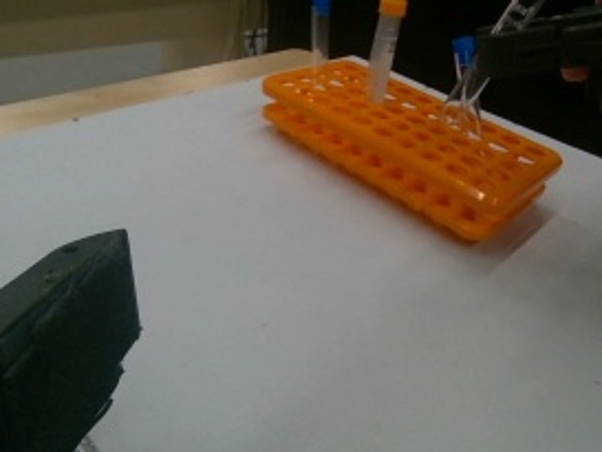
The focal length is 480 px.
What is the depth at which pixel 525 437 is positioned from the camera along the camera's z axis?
0.755 ft

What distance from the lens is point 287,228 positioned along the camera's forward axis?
344 mm

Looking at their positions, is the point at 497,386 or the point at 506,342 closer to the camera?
the point at 497,386

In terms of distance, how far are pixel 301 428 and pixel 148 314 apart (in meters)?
0.105

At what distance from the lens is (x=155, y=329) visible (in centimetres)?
25.8

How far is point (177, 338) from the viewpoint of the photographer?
0.255 metres

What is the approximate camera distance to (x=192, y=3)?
1.726 meters

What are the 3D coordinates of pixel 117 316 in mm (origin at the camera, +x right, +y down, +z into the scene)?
(-31, 16, 83)

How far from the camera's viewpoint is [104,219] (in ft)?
1.073

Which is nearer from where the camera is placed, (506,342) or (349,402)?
(349,402)

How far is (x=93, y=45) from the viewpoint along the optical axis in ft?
5.159

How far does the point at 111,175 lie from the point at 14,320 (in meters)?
0.330

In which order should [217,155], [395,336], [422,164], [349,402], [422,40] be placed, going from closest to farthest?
1. [349,402]
2. [395,336]
3. [422,164]
4. [217,155]
5. [422,40]

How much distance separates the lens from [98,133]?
1.370 ft

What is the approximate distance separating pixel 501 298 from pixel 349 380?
12.8cm

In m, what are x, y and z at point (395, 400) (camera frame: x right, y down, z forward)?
(0.048, 0.089, 0.240)

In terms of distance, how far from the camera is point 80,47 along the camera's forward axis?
154.7 centimetres

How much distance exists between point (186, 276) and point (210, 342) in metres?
0.054

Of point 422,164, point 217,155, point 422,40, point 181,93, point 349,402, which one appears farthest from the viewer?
point 422,40

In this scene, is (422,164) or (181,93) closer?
(422,164)

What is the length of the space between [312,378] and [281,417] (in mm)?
28

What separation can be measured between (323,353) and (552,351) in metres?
0.140

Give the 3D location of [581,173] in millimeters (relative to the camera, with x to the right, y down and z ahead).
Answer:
(281, -53, 469)
